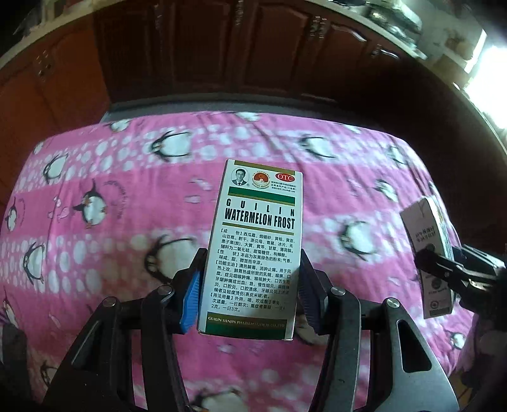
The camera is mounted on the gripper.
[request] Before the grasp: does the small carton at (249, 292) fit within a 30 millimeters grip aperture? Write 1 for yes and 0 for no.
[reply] 0
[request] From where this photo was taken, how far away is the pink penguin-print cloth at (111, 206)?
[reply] 165 millimeters
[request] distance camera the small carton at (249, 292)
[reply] 93 millimeters
